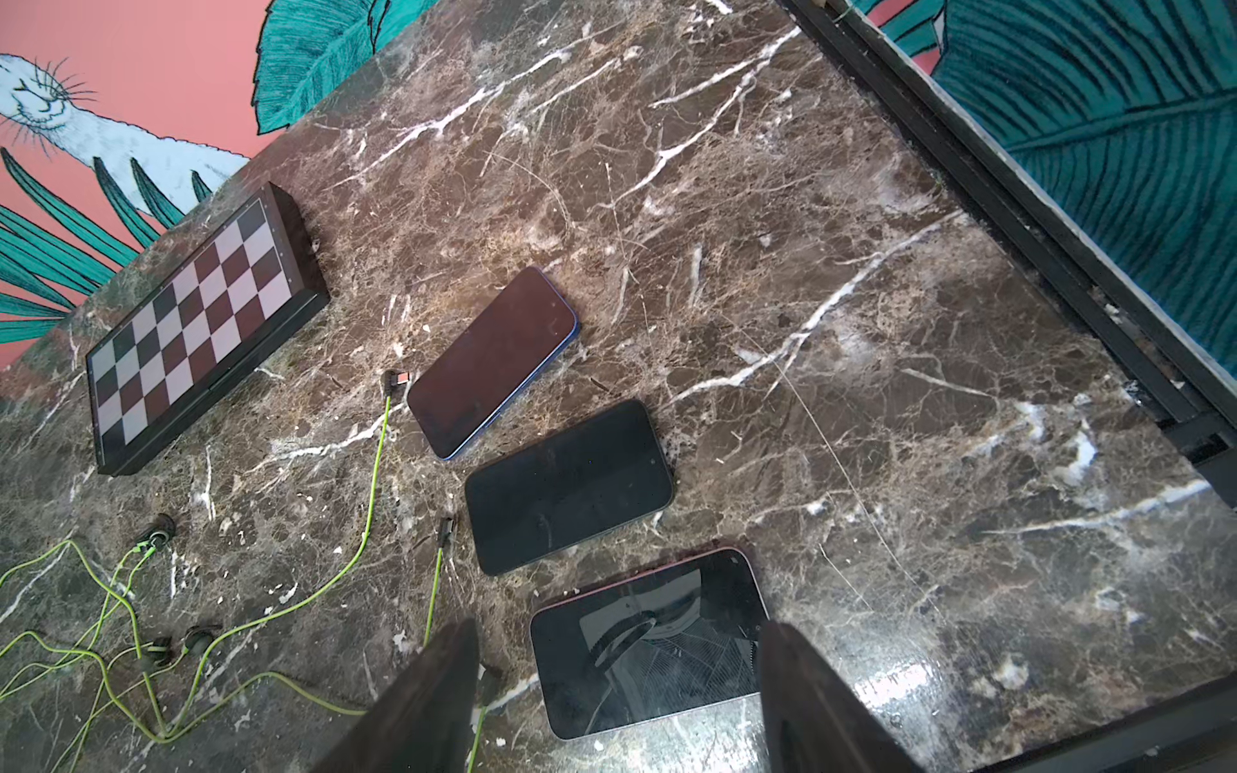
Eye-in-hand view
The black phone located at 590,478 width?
6.9 centimeters

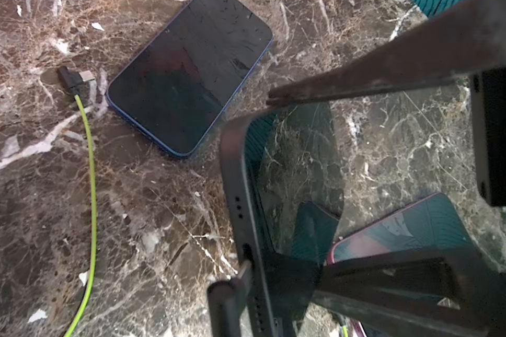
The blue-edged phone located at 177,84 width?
7.0 centimeters

